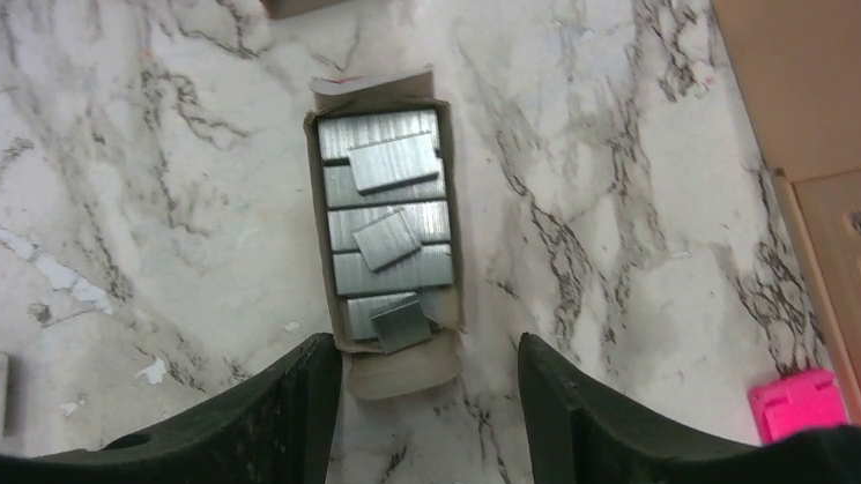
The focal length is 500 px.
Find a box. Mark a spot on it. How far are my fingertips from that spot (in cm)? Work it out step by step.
Where the fingertips would meet: at (427, 344), depth ≈ 14.9 cm
Box: at (403, 372), depth ≈ 14.3 cm
Ahead = object depth − fingertip depth = 14.3 − 14.9 = -0.6 cm
Right of the fingertips ≈ -0.7 cm
Down from the fingertips ≈ 0.7 cm
Distance = √(ahead² + right² + down²) = √((-0.6)² + (-0.7)² + 0.7²) = 1.2 cm
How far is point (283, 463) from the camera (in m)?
0.095
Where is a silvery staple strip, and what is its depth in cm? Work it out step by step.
Location: (423, 270)
Edges: (334, 276), (452, 265)
Size in the image = √((452 − 334)² + (276 − 265)²) = 119 px
Actual size ≈ 3.3 cm
Distance from the camera = focal length × actual size / size in the image = 500 × 3.3 / 119 = 13.9 cm
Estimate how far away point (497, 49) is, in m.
0.154
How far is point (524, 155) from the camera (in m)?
0.155
